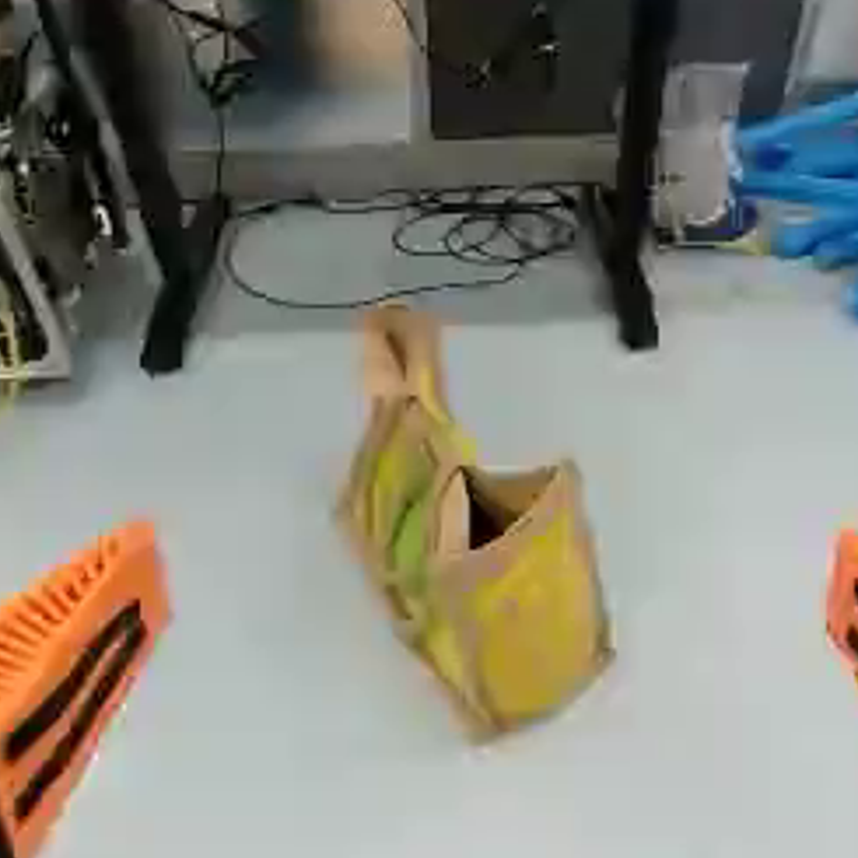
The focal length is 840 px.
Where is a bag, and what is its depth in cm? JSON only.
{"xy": [467, 576], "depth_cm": 86.3}
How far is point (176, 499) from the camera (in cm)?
129.8
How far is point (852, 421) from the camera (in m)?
1.44
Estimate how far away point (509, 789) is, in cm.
97.4
